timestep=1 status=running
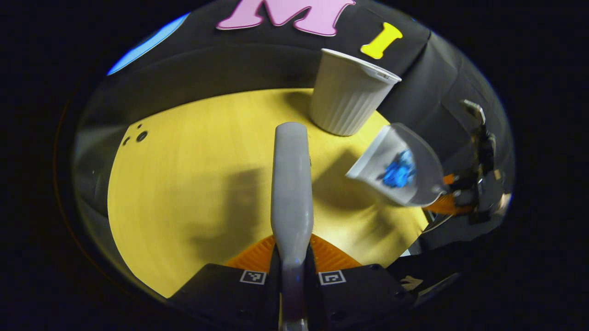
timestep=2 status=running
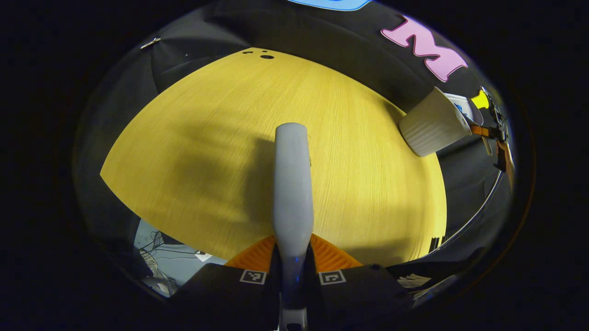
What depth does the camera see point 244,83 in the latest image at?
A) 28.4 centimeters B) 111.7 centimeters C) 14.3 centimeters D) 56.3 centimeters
A
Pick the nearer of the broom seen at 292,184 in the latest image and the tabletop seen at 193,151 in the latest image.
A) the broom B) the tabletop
A
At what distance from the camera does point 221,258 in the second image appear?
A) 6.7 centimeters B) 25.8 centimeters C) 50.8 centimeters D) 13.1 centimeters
D
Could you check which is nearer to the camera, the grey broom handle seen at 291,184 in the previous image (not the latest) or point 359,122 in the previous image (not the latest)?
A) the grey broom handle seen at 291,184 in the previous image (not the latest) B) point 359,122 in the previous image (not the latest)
A
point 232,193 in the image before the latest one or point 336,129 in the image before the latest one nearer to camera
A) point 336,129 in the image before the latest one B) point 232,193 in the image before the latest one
B
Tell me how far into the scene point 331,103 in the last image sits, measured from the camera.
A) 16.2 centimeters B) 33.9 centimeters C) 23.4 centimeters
B
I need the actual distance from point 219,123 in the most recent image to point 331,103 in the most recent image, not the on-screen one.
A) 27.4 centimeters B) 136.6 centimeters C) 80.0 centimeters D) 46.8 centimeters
A
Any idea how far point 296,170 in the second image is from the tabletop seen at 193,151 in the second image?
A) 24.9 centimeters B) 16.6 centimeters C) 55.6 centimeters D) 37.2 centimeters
B
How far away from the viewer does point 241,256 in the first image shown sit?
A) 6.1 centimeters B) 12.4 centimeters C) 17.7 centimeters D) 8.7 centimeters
D
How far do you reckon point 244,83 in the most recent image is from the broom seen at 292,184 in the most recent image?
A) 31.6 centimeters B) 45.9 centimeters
A
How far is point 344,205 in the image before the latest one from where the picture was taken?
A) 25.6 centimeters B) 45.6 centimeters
A
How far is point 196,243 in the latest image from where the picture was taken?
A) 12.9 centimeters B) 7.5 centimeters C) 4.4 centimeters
A
